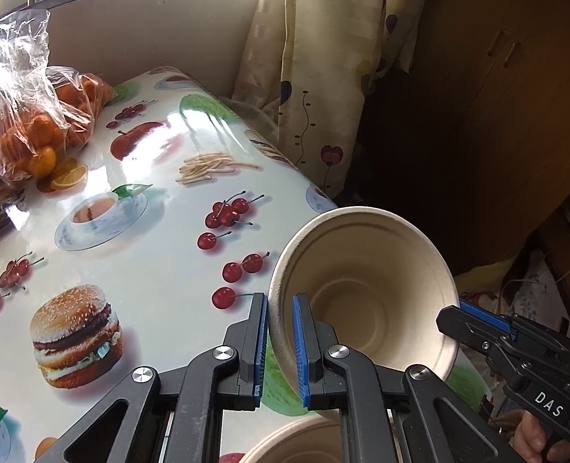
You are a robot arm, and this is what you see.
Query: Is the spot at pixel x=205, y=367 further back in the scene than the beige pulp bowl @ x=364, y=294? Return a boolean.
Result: false
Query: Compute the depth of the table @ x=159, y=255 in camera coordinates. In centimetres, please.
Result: 21.8 cm
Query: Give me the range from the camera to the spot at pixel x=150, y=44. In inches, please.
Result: 15.1 in
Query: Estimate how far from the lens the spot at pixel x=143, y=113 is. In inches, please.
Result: 12.8 in
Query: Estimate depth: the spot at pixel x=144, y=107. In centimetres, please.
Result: 33.3 cm
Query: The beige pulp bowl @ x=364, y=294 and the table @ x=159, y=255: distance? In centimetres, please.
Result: 17.7 cm
